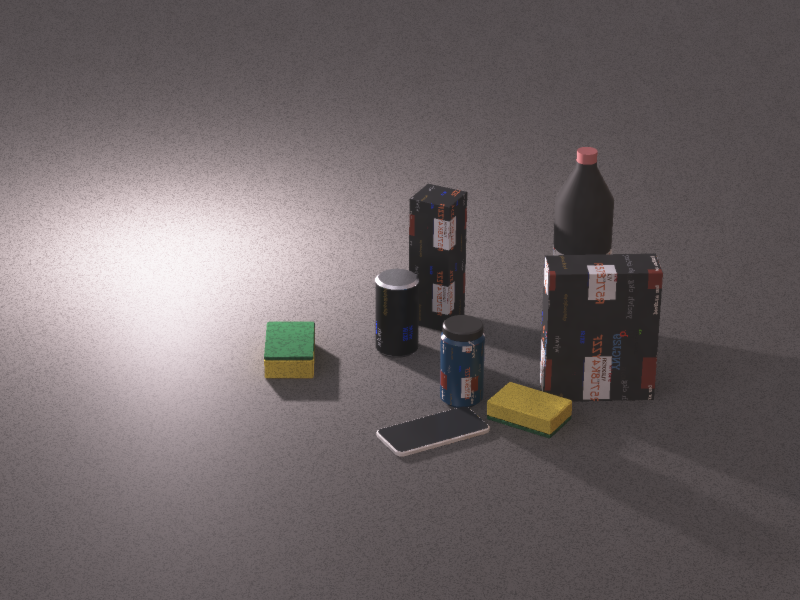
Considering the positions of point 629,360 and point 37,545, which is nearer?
point 37,545

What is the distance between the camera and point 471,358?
3014 mm

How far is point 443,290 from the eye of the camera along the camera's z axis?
3.23 m

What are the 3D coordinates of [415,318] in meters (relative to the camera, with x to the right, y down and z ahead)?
(0.023, 0.028, 3.171)

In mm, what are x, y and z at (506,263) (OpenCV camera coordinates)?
(176, -60, 3477)

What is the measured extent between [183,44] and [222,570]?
191.6cm

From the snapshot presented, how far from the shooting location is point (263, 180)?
3767 mm

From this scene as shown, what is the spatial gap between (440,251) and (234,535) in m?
0.65

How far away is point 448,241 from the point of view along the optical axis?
10.463 feet

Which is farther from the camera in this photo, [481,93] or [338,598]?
[481,93]

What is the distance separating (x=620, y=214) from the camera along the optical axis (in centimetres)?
365.0

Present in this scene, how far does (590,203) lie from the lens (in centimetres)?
311.0

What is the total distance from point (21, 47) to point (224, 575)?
197.2 centimetres

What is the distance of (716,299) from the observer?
3.37 meters

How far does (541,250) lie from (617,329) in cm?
52.0

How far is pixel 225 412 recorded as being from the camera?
3.04 m

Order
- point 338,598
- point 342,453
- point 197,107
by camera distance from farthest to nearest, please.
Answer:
point 197,107 → point 342,453 → point 338,598
